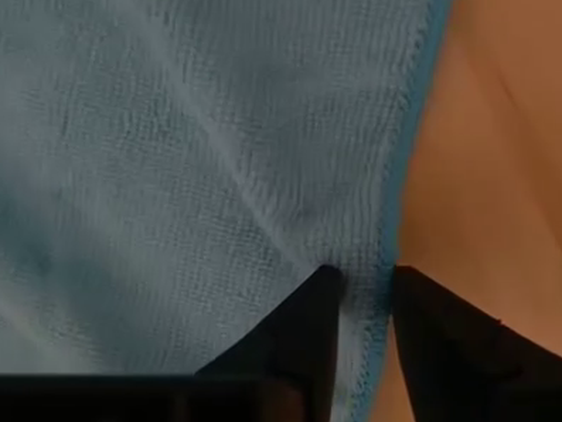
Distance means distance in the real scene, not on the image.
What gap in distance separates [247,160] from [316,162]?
0.056 ft

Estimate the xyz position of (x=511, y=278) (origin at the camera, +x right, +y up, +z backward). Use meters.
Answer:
(0.058, -0.017, -0.110)

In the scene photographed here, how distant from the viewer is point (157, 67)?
11.6 cm

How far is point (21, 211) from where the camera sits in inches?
5.15

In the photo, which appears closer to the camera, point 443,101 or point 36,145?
point 443,101

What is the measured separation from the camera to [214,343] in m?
0.13

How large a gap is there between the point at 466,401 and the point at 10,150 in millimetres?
125

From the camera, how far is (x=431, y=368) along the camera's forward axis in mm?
76

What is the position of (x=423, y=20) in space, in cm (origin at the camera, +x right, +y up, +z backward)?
(3.3, 4.3, -10.1)

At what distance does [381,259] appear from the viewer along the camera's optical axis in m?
0.11

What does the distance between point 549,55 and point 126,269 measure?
11.9cm

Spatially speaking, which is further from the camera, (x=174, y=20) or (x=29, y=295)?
(x=29, y=295)

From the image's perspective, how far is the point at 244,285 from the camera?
4.78 inches

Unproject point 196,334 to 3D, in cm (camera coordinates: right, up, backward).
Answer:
(-2.2, -3.3, -12.6)

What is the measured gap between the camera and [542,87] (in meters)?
0.10

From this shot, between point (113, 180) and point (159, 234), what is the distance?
0.02 m

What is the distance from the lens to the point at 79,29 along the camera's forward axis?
0.389 ft

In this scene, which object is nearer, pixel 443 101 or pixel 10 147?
pixel 443 101

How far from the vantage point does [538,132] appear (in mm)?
103

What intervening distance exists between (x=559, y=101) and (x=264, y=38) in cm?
7.2

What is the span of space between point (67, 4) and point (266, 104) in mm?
55
